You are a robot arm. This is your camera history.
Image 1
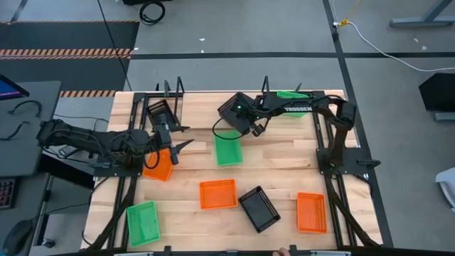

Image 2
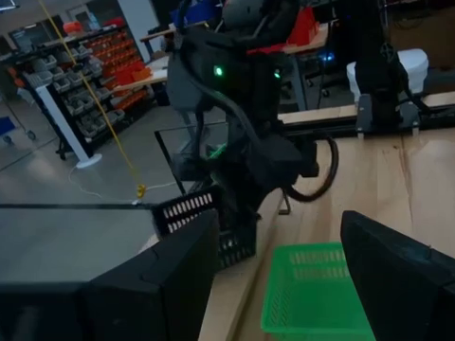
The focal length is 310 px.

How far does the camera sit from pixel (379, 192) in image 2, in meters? Looking through the camera, pixel (379, 192) in image 2 is about 0.48 m away.
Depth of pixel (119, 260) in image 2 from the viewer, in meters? From the lens, pixel (119, 260) in image 2 is about 1.96 m away.
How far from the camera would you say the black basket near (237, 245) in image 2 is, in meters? The depth of the black basket near (237, 245) in image 2 is 0.38 m.
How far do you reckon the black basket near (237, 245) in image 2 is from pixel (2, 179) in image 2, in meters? The distance from the black basket near (237, 245) in image 2 to pixel (2, 179) in image 2 is 4.66 m.
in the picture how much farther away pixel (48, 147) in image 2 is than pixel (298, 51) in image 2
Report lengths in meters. Behind pixel (298, 51) in image 2, at a greater camera distance, sits pixel (48, 147) in image 2, by 2.62 m.
